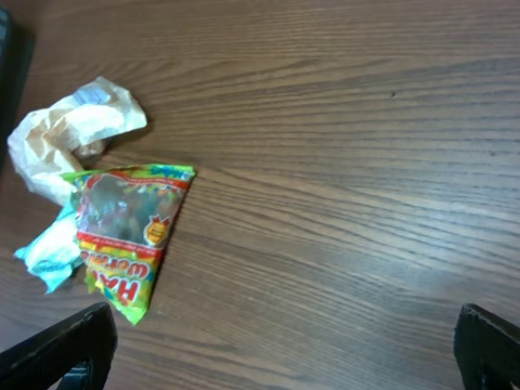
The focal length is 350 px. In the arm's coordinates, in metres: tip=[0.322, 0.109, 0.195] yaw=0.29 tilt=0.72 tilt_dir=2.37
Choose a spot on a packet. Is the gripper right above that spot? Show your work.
Packet: at (130, 195)
Where the gripper would land: (384, 282)
Gap right in the image ≈ -0.247 m
Gap up in the image ≈ 0.081 m
Image right, in the arm's axes = (cos(yaw), sin(yaw)) = (cos(0.29), sin(0.29)) = (0.958, 0.286)
Image up, in the arm's axes = (-sin(yaw), cos(yaw)) = (-0.286, 0.958)
Move = gap right × image right + gap up × image up = -0.247 × (0.958, 0.286) + 0.081 × (-0.286, 0.958) = (-0.260, 0.007) m
New position = tip + move = (0.322, 0.109) + (-0.260, 0.007) = (0.062, 0.116) m
Length of the move = √((-0.260)² + 0.007²) = 0.260 m
Lined up (within 0.02 m)? 0.260 ≥ 0.02, so no
